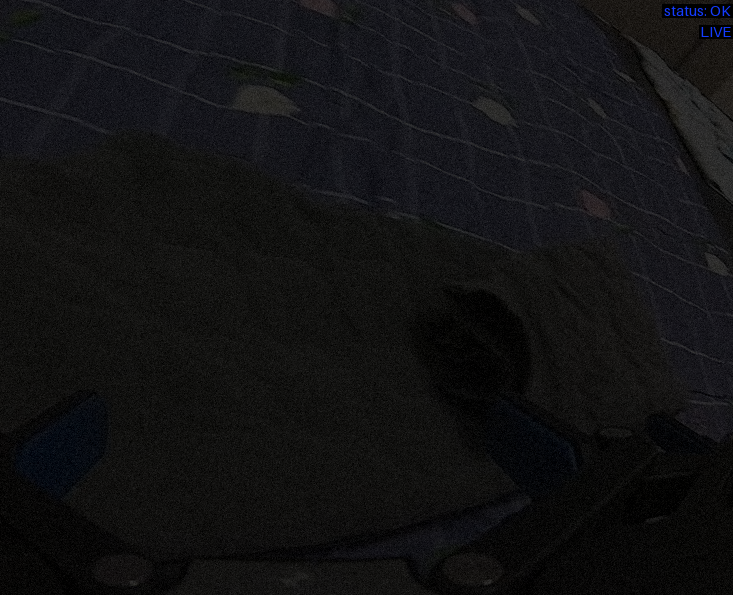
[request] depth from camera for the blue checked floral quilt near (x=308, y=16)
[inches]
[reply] 21.1
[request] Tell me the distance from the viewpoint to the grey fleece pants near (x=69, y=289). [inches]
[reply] 9.4
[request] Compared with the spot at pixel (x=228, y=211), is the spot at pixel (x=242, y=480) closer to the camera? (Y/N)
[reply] Y
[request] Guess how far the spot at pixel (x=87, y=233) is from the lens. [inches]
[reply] 10.2
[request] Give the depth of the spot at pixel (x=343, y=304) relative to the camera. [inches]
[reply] 12.8
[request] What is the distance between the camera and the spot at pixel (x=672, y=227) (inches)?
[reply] 26.4
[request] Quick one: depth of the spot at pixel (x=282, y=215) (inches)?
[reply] 12.8
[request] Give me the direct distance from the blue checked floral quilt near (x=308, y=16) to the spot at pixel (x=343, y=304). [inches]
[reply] 13.9
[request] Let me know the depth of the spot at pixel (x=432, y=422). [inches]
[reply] 12.4
